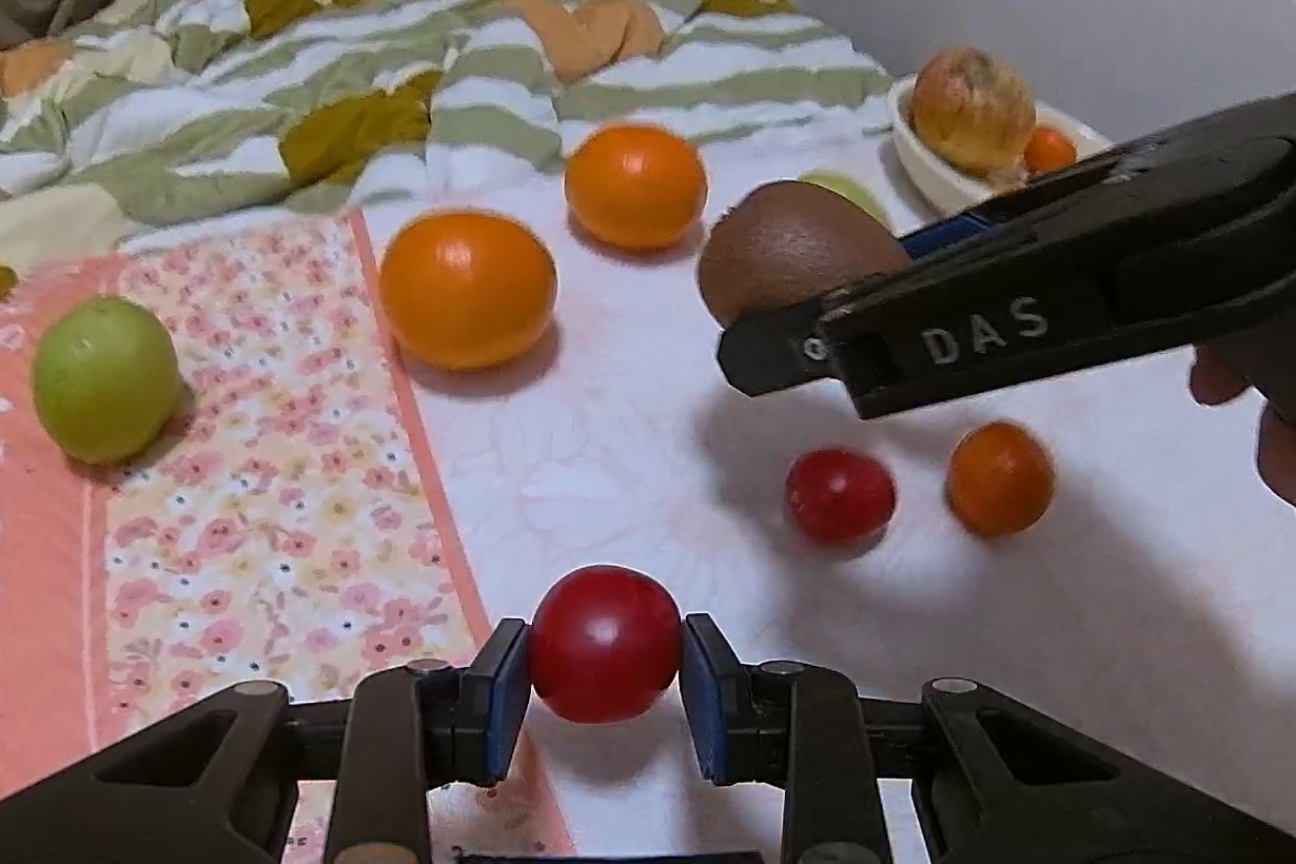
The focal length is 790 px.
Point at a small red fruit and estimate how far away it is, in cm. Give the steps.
Location: (605, 642)
Edges: (602, 723), (606, 564)
Size in pixels = √((606 - 602)² + (723 - 564)²) = 159 px
Real size ≈ 3.0 cm
Depth = focal length · real size / size in pixels = 790 · 3.0 / 159 = 14.9 cm
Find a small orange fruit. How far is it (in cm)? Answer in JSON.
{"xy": [999, 478], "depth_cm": 22.4}
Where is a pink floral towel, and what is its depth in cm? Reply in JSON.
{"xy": [210, 515], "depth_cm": 21.5}
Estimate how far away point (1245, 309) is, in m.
0.078
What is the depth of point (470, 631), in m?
0.204
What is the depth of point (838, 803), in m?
0.072
